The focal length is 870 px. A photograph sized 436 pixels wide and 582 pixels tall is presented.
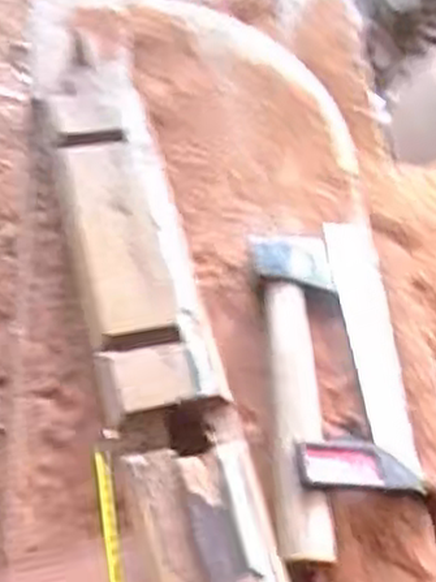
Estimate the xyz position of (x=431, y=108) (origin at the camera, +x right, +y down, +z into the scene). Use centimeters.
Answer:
(46.5, -39.7, 188.4)

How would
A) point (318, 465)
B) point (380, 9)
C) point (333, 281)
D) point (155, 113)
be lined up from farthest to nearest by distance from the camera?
point (380, 9) > point (155, 113) > point (333, 281) > point (318, 465)

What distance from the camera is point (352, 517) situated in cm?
76.4

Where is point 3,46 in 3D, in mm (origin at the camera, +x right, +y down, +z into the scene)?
(-482, -550, 1993)

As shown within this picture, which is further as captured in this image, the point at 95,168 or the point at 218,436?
the point at 95,168

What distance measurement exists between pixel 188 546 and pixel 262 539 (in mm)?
61

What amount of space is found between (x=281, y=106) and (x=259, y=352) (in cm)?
35.8

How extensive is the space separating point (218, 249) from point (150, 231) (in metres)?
0.091

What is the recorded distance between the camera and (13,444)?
2.727 feet

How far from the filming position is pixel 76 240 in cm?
91.5

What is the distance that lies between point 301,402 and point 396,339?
14.3cm

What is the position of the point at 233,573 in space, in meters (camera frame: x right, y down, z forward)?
(0.013, 0.223, 0.689)

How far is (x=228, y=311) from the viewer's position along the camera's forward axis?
0.894 m

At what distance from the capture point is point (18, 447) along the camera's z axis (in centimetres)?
82.4

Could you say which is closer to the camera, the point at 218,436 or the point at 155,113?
the point at 218,436

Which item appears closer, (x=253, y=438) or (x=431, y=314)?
(x=253, y=438)

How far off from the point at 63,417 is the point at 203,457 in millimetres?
159

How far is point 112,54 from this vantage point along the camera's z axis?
108.7cm

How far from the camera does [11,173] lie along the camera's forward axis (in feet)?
5.936

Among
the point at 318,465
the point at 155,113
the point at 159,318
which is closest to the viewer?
the point at 318,465

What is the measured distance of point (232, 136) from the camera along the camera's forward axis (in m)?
1.033

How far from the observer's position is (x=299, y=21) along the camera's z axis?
116.3cm

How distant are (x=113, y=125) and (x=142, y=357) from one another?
291mm
